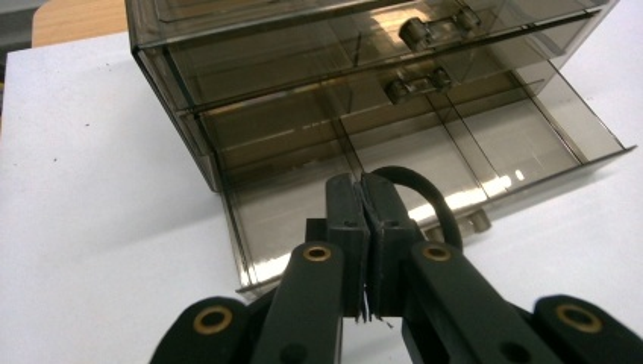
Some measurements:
From the viewpoint of this photo, the spot at (492, 249) is 7.3 in away.
Looking through the camera, the spot at (46, 191) is about 7.5 in away.
The distance of the spot at (316, 273) from the spot at (222, 58) is about 3.6 in.
In the comparison between the spot at (311, 141) and the spot at (316, 273), the closer to the camera is the spot at (316, 273).
